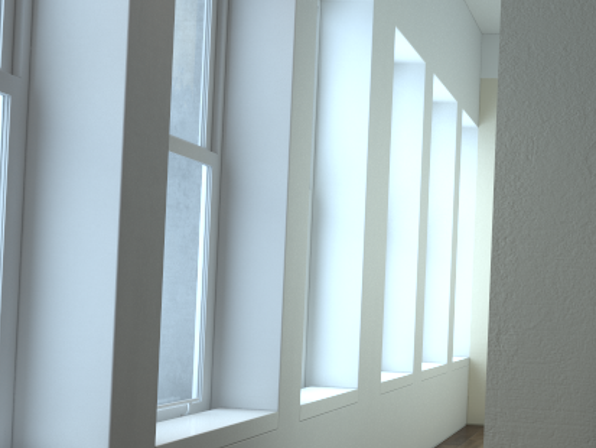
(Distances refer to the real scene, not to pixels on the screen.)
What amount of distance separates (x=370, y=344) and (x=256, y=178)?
87.9 inches

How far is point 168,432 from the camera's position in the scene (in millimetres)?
4768

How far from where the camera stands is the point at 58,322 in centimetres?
402

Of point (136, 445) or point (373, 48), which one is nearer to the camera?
point (136, 445)

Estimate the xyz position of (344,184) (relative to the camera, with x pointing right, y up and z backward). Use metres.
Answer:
(0.28, 0.24, -7.67)

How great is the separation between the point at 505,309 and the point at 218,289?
4.56 ft

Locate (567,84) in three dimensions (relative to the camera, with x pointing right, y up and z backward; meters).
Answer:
(1.13, 0.58, -5.33)

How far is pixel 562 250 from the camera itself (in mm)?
5295

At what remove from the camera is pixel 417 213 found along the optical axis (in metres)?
9.57

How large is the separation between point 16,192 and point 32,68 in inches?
15.8

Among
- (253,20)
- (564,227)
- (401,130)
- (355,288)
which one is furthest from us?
(401,130)

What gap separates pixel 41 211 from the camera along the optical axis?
407 centimetres

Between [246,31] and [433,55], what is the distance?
418 cm

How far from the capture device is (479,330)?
41.9ft

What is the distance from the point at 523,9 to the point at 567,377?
1.56 metres

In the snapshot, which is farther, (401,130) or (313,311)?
(401,130)

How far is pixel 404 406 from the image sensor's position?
30.0 feet

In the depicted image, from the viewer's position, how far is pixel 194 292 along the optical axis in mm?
5692

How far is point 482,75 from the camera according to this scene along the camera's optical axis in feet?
42.5

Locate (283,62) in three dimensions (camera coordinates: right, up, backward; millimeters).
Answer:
(-65, 742, -5954)

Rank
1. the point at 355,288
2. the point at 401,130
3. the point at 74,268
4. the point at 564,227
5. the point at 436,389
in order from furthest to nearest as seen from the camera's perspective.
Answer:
the point at 436,389 → the point at 401,130 → the point at 355,288 → the point at 564,227 → the point at 74,268

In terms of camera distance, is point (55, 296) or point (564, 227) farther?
point (564, 227)

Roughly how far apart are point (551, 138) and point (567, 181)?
194 millimetres
